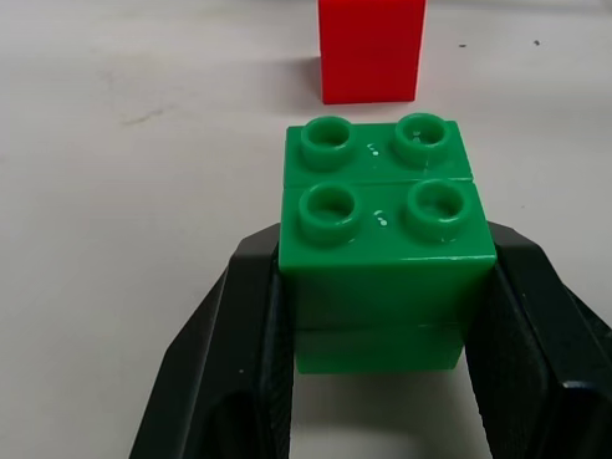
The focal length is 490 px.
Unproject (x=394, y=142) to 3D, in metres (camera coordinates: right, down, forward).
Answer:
(0.016, -0.015, 0.085)

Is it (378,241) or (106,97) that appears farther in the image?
(106,97)

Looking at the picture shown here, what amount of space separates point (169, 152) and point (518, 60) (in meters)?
0.12

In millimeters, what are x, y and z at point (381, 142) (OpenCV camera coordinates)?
(14, -16, 88)

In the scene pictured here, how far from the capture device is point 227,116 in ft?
0.53

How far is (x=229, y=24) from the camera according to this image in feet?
0.64

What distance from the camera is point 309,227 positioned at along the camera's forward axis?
7.2 centimetres

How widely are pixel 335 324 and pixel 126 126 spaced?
111mm

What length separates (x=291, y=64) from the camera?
175 millimetres

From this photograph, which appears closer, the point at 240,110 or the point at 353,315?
the point at 353,315

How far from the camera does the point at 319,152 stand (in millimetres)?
83

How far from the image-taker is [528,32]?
178 mm

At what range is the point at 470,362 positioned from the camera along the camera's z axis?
0.09 m

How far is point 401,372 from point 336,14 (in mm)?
98

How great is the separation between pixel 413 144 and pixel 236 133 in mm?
84

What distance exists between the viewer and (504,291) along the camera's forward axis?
0.07 metres

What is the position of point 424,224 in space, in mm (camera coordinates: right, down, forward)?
(17, -1, 71)

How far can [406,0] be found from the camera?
133 mm

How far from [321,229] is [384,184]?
16mm

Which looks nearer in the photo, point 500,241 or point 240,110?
point 500,241

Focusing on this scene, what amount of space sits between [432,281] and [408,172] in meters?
0.02
